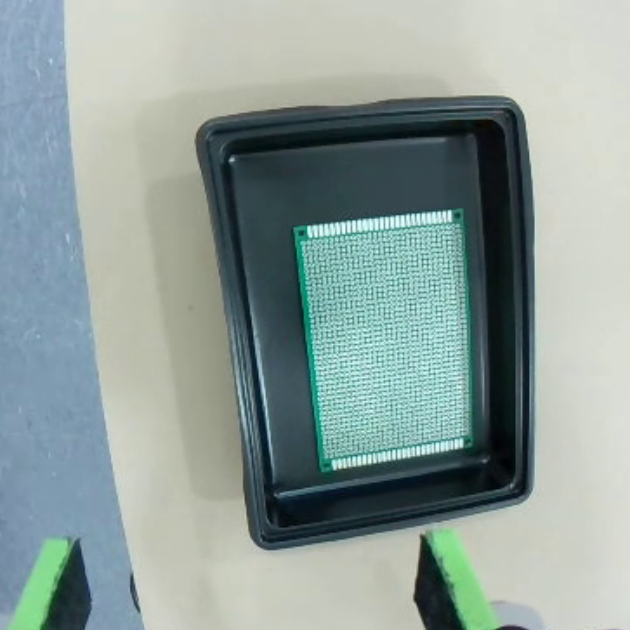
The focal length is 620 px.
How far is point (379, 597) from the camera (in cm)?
33.2
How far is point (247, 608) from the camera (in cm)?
32.9
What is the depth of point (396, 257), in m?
0.279
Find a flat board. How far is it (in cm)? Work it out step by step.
Position in the image: (382, 339)
Opposite edges: (308, 349), (469, 331)
Size in pixels = √((469 - 308)² + (349 - 331)²) = 162 px
Physical size ≈ 8.0 cm
Depth = focal length × physical size / size in pixels = 620 × 8.0 / 162 = 30.6 cm
